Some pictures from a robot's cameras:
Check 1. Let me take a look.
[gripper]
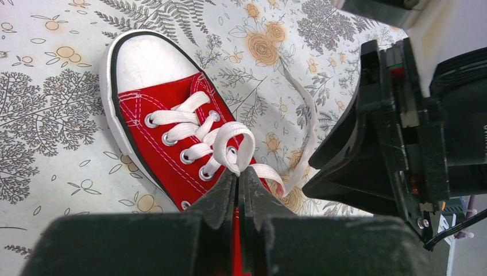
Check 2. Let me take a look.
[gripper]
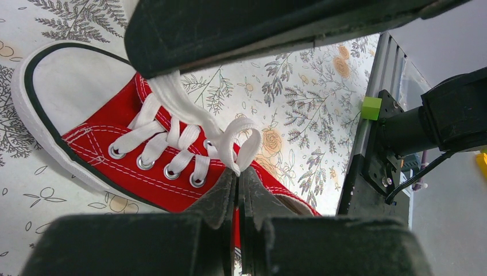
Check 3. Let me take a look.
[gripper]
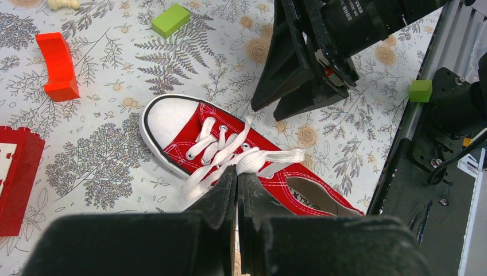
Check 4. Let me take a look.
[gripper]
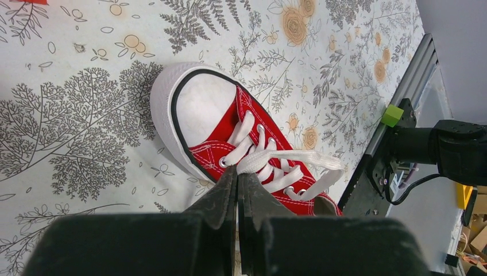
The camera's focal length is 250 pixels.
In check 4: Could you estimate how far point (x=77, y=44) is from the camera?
Approx. 17.3 cm.
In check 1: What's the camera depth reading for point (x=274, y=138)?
Approx. 26.0 cm.
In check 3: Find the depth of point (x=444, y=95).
Approx. 39.7 cm.
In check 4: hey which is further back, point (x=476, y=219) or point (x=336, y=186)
Point (x=476, y=219).
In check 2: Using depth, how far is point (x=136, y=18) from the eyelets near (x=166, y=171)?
Approx. 9.7 cm.
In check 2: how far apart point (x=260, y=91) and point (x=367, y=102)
Approx. 20.4 cm.
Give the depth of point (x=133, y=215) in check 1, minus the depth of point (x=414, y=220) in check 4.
-50.3 cm.
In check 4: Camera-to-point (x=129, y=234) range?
Approx. 3.1 cm.
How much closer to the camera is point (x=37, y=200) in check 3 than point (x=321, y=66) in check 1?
9.2 cm.
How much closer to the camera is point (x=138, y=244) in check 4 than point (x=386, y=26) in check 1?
44.7 cm.
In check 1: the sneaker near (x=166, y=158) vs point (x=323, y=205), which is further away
Point (x=323, y=205).
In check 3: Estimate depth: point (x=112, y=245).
Approx. 3.0 cm.
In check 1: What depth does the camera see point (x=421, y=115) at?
Approx. 11.3 cm.
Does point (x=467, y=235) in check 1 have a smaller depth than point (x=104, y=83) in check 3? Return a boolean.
False
